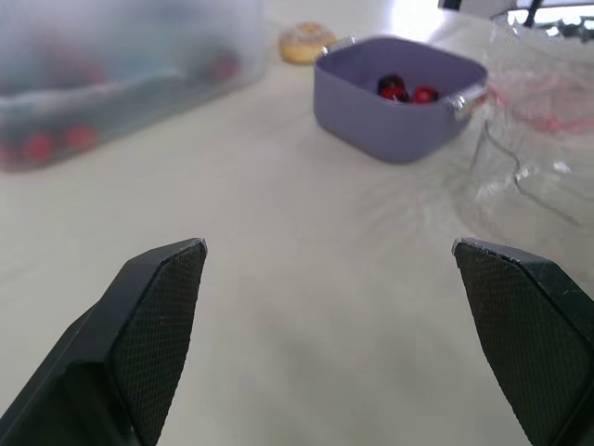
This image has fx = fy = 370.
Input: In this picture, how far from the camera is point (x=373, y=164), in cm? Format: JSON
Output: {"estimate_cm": 33.8}
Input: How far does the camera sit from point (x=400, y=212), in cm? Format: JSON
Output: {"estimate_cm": 29.2}
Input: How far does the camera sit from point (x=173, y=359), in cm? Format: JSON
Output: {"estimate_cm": 7.4}
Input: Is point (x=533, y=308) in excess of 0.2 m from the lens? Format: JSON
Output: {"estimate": false}
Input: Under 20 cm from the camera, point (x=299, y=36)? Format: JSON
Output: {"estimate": false}
